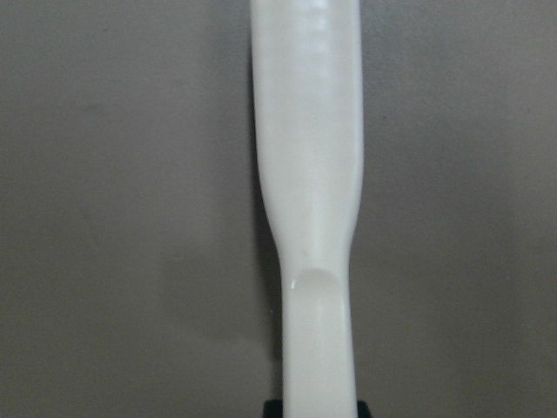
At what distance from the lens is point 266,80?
16.4cm

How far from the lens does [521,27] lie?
200 mm

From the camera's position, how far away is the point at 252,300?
0.208 m

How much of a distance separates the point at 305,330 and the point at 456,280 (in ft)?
0.318

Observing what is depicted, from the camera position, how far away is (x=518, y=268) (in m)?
0.201

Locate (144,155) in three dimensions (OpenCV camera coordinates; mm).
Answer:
(-72, -28, 212)

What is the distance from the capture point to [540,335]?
20.0 cm

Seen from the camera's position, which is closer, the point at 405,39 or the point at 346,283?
the point at 346,283

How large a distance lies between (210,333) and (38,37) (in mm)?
183

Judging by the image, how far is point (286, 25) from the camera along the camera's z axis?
0.162m

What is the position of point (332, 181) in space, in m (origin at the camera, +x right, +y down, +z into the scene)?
(0.020, -0.010, 0.157)

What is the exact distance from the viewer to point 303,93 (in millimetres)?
159

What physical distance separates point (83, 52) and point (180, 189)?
90 millimetres

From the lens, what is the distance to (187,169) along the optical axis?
0.692ft

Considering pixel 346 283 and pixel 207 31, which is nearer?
pixel 346 283

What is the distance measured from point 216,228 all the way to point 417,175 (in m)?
0.106

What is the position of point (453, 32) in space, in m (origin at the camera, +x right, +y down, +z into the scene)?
(0.088, -0.088, 0.202)

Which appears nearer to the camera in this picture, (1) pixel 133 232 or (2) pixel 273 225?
(2) pixel 273 225

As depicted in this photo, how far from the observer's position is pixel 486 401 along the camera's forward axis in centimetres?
20.1

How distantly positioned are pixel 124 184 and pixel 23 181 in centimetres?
5.7

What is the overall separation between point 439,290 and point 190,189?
13.8 centimetres
